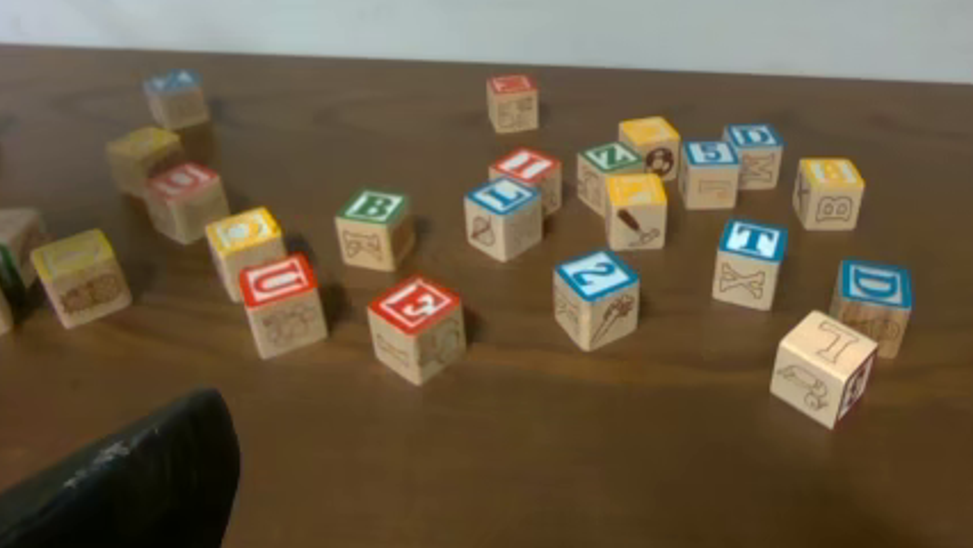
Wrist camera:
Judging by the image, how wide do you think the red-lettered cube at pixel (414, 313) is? 4.5 centimeters
